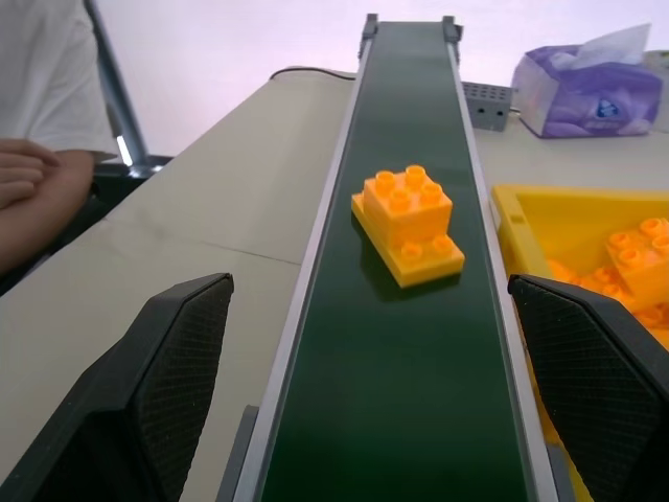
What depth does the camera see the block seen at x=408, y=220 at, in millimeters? About 179 mm.
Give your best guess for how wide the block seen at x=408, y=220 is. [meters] About 0.040 m.
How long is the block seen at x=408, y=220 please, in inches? About 2.3 in.
